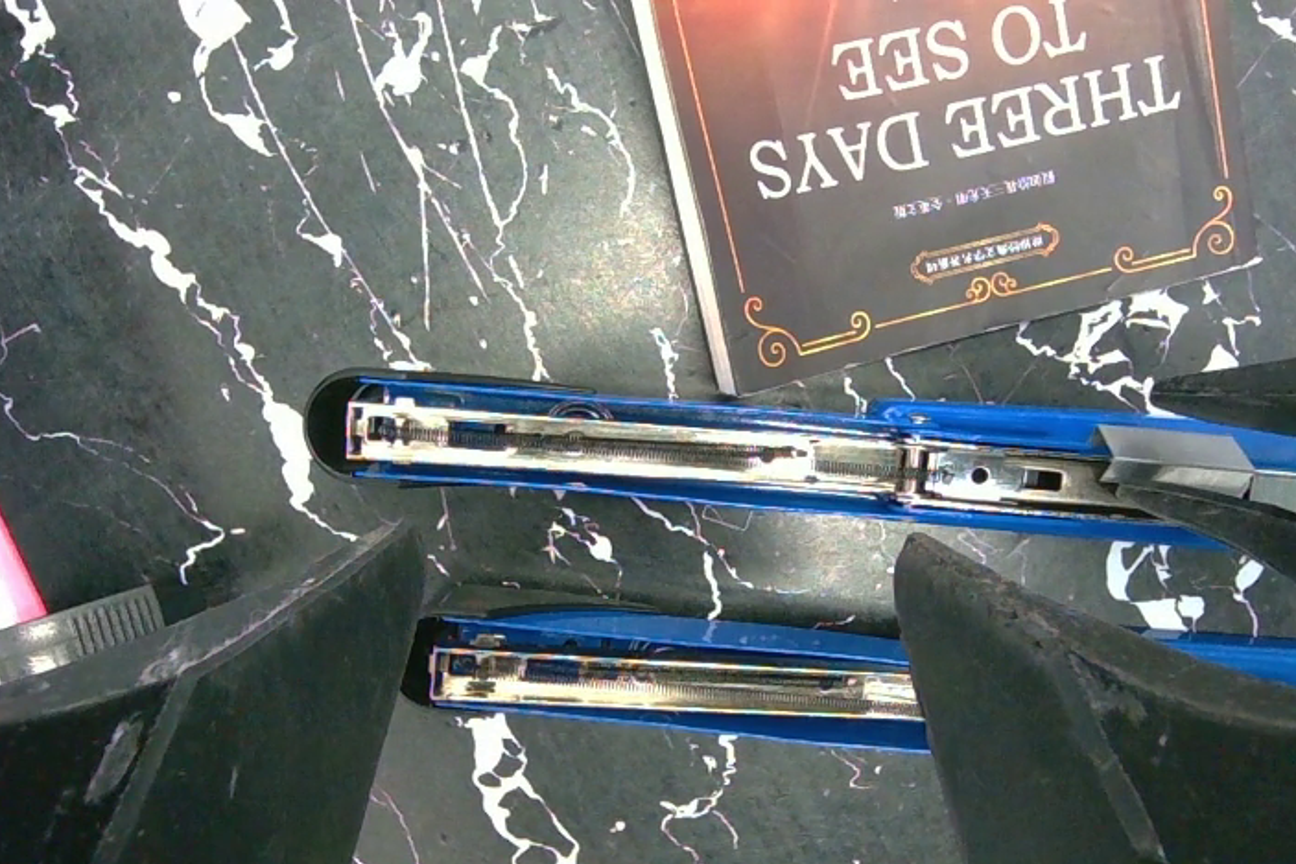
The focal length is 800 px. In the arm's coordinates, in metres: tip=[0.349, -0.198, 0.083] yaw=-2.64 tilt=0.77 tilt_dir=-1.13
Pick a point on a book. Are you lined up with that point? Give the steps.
Book: at (959, 164)
Where the gripper would land, going straight down: (644, 502)
Gap right in the picture ≈ 0.077 m
Gap up in the picture ≈ 0.083 m
Picture right, in the arm's axes = (cos(yaw), sin(yaw)) = (cos(-2.64), sin(-2.64)) = (-0.877, -0.481)
Picture up, in the arm's axes = (-sin(yaw), cos(yaw)) = (0.481, -0.877)
Move = gap right * picture right + gap up * picture up = 0.077 * (-0.877, -0.481) + 0.083 * (0.481, -0.877) = (-0.028, -0.110) m
Target = tip + move = (0.349, -0.198) + (-0.028, -0.110) = (0.321, -0.308) m
Distance to move = sqrt((-0.028)^2 + (-0.110)^2) = 0.114 m
Lined up (within 0.02 m)? 0.114 >= 0.02, so no
